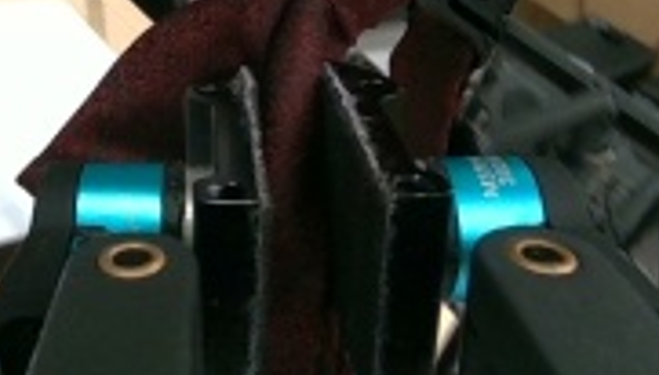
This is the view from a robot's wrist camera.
farther one between point x=336, y=180 and point x=114, y=5 ... Point x=114, y=5
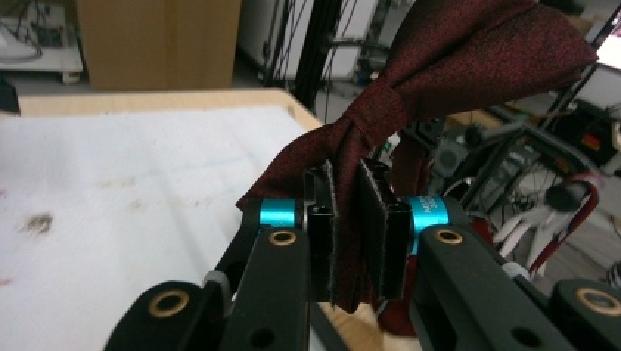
farther one between point x=595, y=233 and point x=381, y=34 ... Point x=381, y=34
